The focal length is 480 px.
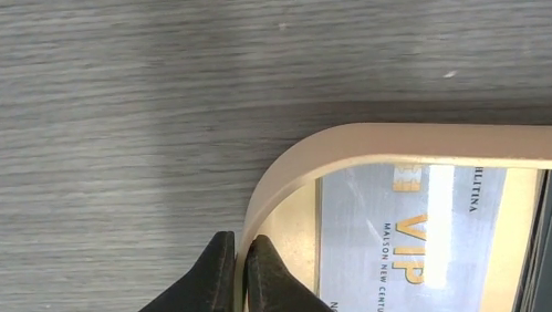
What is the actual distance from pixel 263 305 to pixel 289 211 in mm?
80

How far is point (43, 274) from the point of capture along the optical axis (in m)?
0.17

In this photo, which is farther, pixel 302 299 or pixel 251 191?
pixel 251 191

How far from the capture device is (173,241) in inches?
6.69

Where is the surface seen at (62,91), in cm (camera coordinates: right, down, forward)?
(-7.0, -2.1, 15.4)

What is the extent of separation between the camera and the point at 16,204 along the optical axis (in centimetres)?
16.6

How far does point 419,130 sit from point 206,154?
6.8 centimetres

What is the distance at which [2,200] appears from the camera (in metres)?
0.17

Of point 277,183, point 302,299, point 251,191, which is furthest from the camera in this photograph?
point 251,191

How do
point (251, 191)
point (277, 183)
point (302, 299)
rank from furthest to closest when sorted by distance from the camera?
point (251, 191) → point (277, 183) → point (302, 299)

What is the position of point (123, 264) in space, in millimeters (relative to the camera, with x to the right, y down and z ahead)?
(-57, 41, 173)

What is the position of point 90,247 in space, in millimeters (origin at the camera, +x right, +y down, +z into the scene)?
(-69, 34, 171)

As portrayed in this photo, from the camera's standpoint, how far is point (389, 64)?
151mm

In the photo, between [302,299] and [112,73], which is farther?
[112,73]

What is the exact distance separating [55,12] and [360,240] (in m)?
0.12

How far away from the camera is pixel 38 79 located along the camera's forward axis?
0.502 feet

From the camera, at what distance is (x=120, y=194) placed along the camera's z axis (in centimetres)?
16.5

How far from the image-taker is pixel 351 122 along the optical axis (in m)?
0.16

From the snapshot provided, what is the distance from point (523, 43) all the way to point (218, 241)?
4.24 inches

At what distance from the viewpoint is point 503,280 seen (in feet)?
0.56

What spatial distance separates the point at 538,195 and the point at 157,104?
129 mm

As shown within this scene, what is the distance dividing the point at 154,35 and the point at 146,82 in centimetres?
1.5

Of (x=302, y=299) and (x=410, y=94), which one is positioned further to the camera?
(x=410, y=94)
